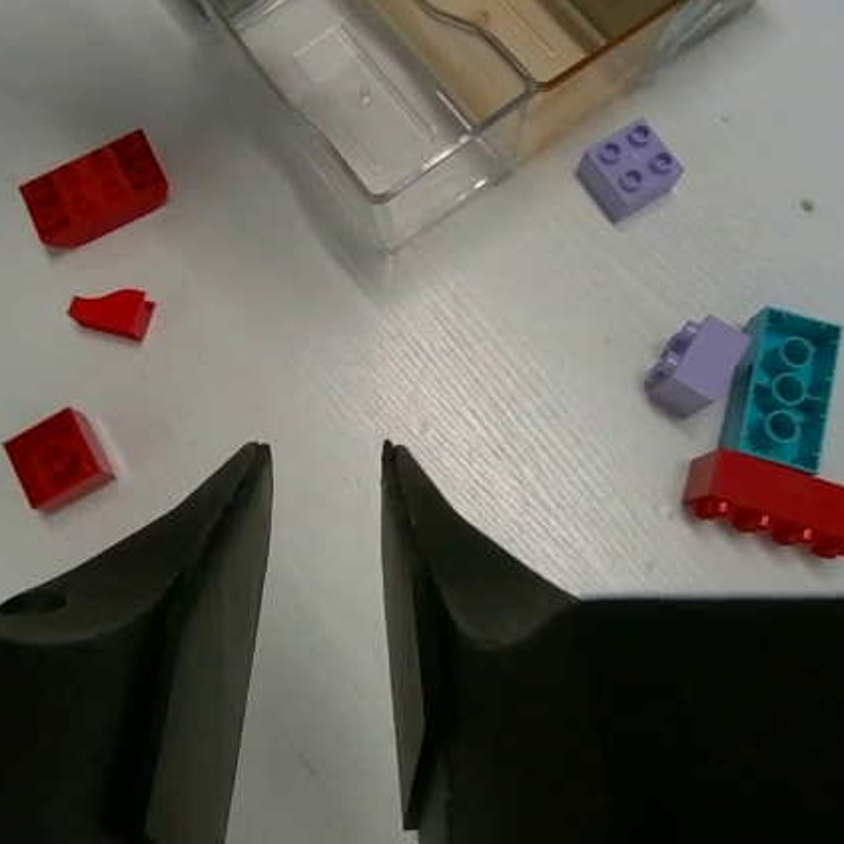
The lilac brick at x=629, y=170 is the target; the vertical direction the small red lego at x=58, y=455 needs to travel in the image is up.
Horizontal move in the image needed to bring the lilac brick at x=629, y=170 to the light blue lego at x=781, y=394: right.
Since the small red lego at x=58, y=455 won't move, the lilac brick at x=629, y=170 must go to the left in the image to meet it.
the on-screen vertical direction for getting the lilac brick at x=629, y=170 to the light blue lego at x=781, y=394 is down
